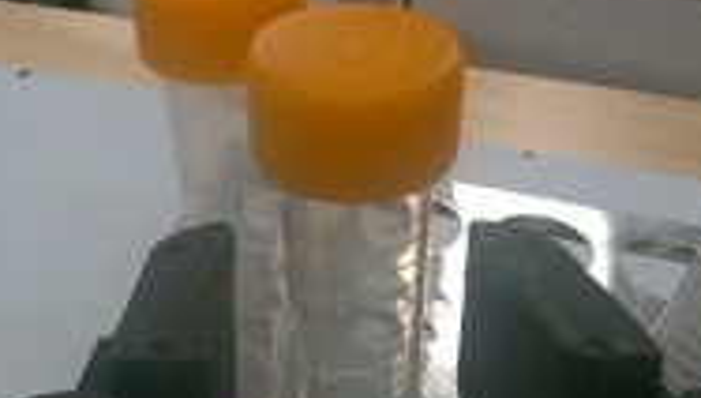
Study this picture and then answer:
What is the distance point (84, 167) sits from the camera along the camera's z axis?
0.923ft

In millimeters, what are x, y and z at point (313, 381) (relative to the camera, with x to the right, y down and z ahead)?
(-4, 20, 86)

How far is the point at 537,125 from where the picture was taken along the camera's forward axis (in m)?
0.367

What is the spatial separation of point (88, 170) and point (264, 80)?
221mm

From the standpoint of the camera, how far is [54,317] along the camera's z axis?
0.730 ft

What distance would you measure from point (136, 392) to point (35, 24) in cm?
38.0

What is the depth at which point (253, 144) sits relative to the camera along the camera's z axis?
0.249 ft

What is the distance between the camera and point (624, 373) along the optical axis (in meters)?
0.076

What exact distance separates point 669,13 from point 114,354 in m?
2.072

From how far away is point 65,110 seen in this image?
31.0 centimetres

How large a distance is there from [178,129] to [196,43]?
1.6cm

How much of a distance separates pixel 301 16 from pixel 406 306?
0.032m

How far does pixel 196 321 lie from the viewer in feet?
0.258

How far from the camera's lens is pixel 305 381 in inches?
3.43

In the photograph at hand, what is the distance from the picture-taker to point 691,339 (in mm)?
107

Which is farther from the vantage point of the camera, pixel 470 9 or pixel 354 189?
pixel 470 9

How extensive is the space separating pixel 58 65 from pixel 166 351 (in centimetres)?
33.7

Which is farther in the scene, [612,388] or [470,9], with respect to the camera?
[470,9]

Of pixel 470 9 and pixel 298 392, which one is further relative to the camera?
pixel 470 9

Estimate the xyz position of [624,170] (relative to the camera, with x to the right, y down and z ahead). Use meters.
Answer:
(0.099, -0.009, 0.309)

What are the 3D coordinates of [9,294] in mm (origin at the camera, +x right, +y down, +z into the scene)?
(-99, 28, 228)
